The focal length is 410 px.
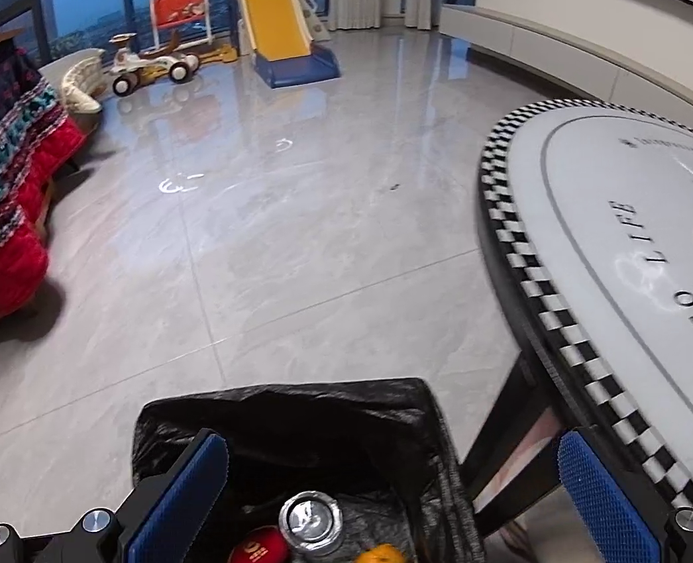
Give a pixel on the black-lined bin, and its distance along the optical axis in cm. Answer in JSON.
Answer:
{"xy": [439, 431], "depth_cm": 36.2}

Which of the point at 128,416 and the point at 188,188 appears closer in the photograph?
the point at 128,416

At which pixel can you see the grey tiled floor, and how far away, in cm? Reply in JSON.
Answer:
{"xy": [292, 252], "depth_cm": 89.4}

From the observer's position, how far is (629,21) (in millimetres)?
1253

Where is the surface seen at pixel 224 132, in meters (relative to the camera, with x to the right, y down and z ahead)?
(-0.462, -0.561, 1.422)

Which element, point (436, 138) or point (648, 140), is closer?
point (648, 140)

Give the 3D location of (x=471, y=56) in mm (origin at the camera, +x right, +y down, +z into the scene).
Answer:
(786, -1557, 2397)

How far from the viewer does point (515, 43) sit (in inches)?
66.36

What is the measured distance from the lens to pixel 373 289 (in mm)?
803

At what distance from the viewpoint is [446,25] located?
2.10 m

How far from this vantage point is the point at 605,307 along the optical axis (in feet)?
0.66

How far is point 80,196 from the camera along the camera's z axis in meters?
1.19

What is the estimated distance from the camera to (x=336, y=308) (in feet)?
2.52

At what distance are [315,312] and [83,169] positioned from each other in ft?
4.19

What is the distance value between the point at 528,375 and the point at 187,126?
167.5cm

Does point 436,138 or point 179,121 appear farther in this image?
point 179,121

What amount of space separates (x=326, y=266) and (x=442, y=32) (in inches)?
82.61

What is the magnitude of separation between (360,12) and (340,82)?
5.723 feet

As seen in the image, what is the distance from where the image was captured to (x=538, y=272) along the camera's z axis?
0.22 m
